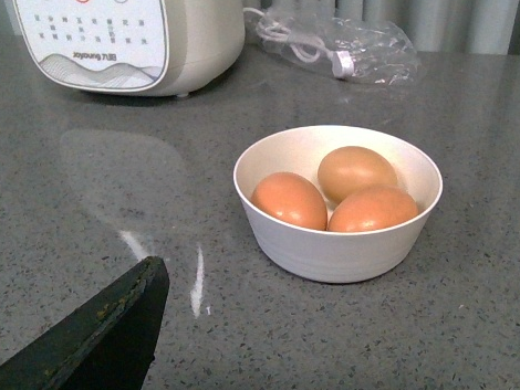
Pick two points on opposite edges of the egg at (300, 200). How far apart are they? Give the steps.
Real size ≈ 4.2 cm
Opposite edges: (257, 186), (327, 210)
Apparent size = √((327 - 257)² + (210 - 186)²) = 74 px
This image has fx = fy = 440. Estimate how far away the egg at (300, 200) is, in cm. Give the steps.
Depth = focal length · real size / apparent size = 440 · 4.2 / 74 = 25.0 cm
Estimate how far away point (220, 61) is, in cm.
46.4
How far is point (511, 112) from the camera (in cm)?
45.4
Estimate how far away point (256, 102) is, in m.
0.463
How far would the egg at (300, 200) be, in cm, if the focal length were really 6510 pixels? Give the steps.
Depth = focal length · real size / apparent size = 6510 · 4.2 / 74 = 369.5 cm
